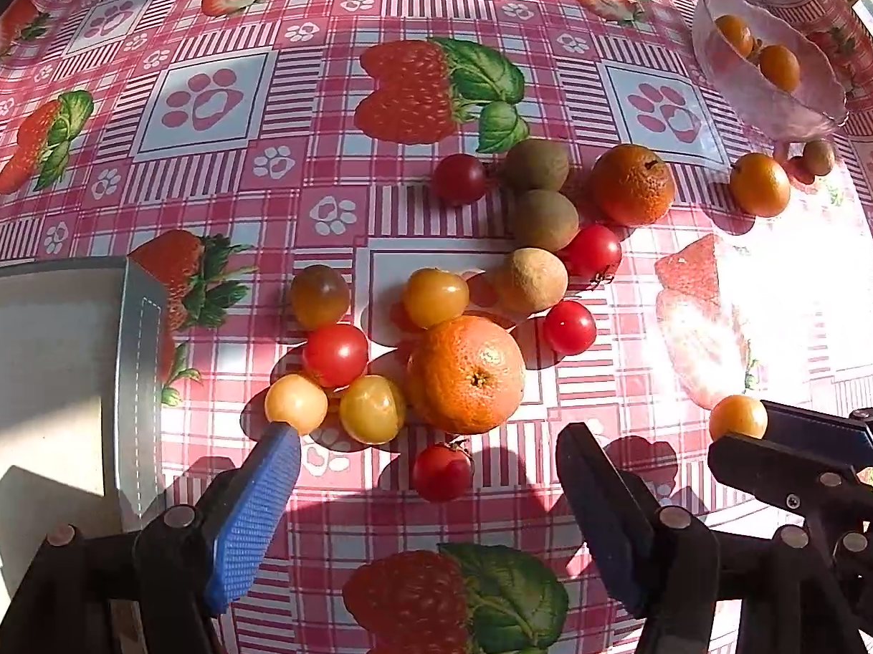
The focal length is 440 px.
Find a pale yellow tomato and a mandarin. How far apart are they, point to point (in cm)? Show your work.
Pale yellow tomato: at (297, 404), depth ≈ 14.5 cm
Mandarin: at (467, 373), depth ≈ 13.5 cm
Gap across the image ≈ 5.8 cm
Depth gap = 14.5 - 13.5 = 1.0 cm
Total distance = √(gap across the image² + depth gap²) = √(5.8² + 1.0²) = 5.9 cm
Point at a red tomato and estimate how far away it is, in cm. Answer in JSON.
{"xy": [442, 472], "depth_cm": 14.1}
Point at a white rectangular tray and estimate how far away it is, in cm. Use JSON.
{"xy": [134, 368], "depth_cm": 13.5}
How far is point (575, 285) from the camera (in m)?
0.178
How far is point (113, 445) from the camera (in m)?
0.117
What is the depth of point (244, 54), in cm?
20.8
